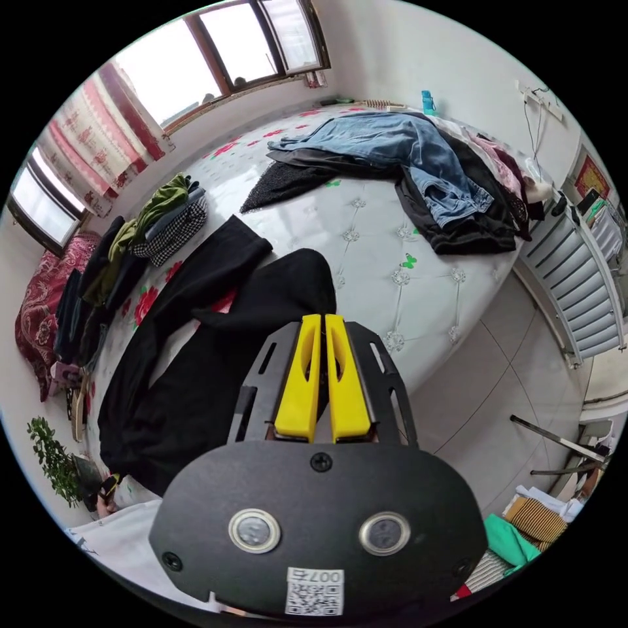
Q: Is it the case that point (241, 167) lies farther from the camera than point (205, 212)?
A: yes
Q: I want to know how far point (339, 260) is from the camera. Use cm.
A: I'd estimate 33.5 centimetres.
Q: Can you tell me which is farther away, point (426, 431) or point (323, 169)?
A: point (426, 431)
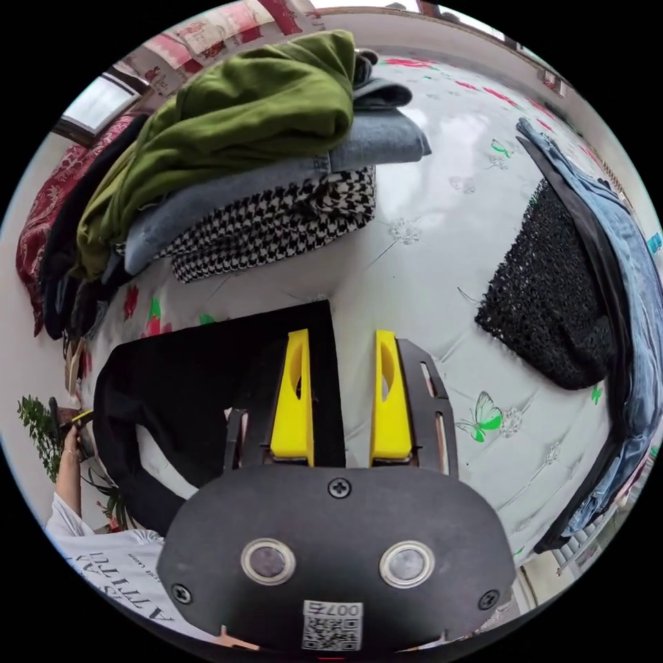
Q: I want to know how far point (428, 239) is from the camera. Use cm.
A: I'd estimate 16.4 centimetres.
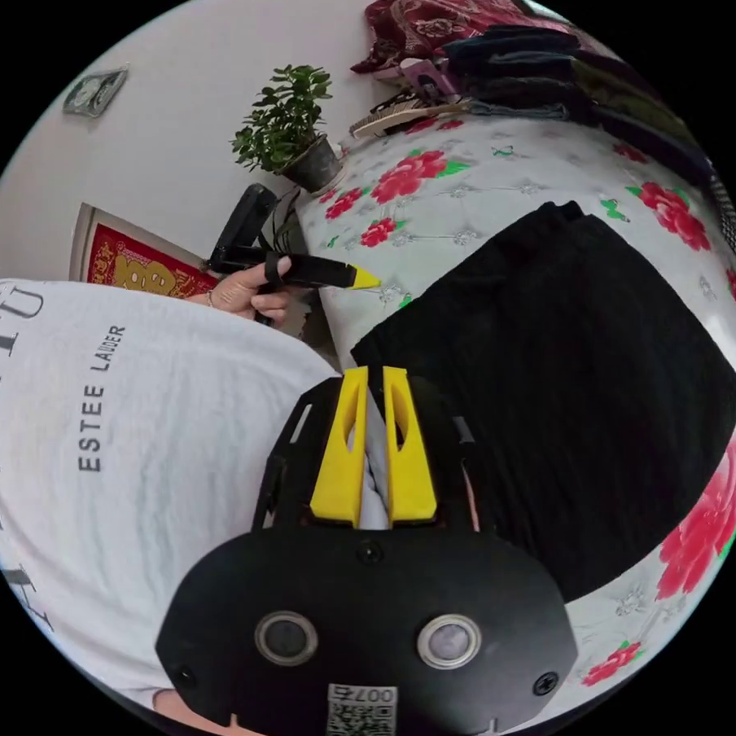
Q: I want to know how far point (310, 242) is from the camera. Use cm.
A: I'd estimate 57.9 centimetres.
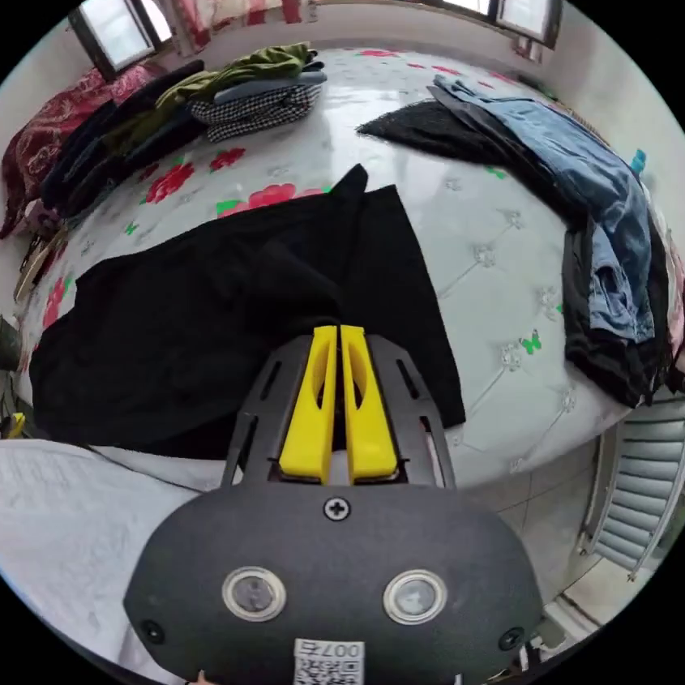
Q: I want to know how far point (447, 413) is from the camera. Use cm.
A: I'd estimate 21.1 centimetres.
